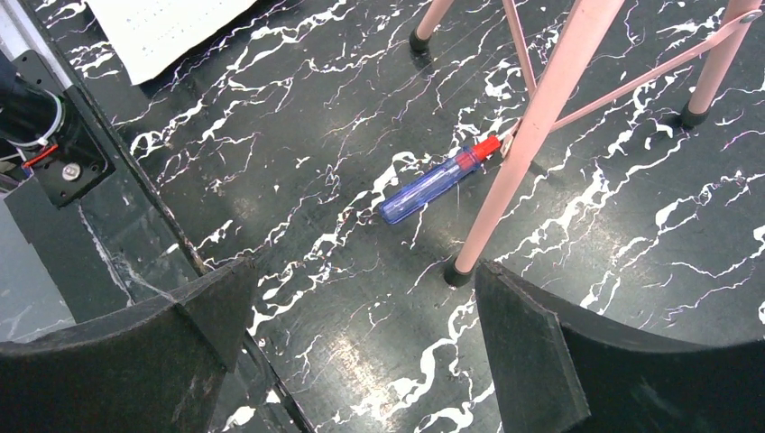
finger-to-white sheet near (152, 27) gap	44.5 centimetres
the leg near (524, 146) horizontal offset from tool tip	7.8 centimetres to the right
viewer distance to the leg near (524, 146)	19.2 centimetres
